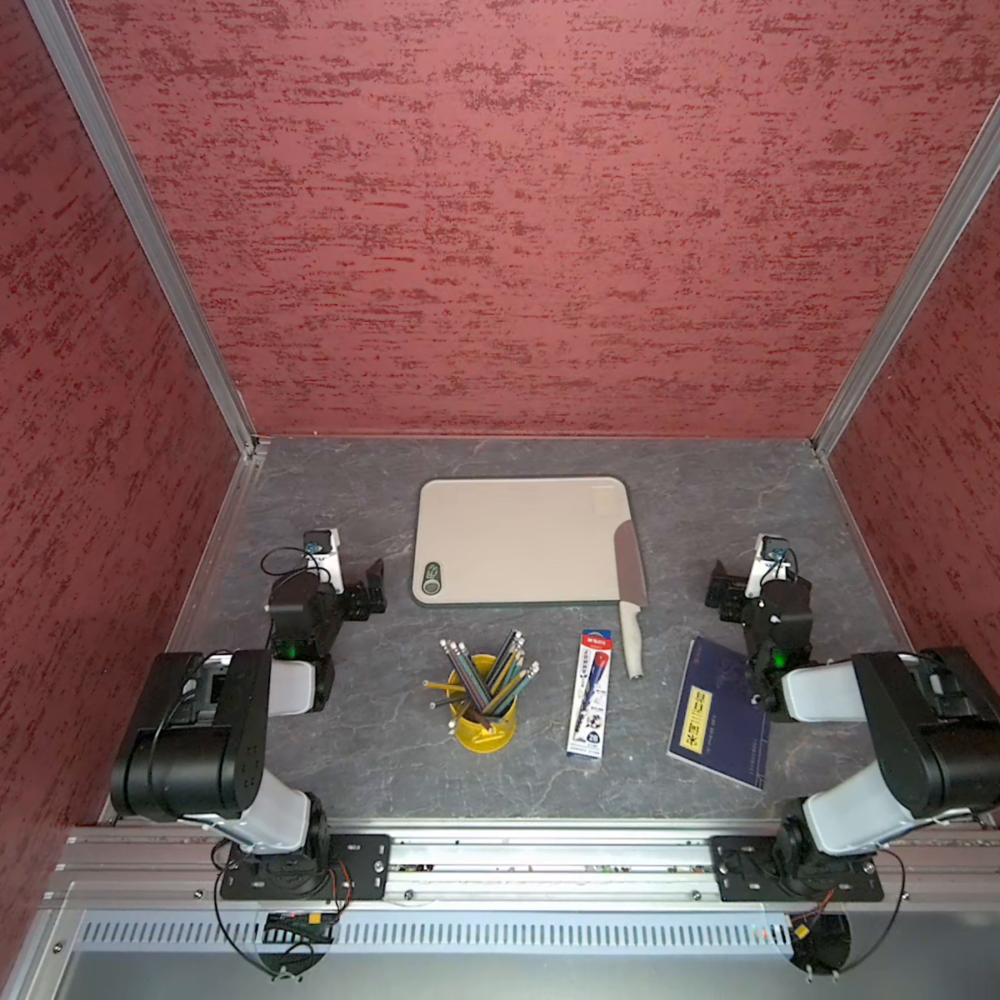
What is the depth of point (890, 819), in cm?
53.0
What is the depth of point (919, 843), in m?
0.790
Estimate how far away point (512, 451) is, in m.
1.217
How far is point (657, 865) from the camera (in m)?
0.768
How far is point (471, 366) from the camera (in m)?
1.127
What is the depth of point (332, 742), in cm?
85.5
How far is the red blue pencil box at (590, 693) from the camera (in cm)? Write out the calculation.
Opposite edges: (583, 757), (597, 629)
True span ≈ 19.2 cm
Span in pixels = √((597 - 583)² + (757 - 629)²) = 129 px
Focal length ≈ 600 px
Distance from the camera = focal length · true span / span in pixels = 600 · 19.2 / 129 = 89.3 cm
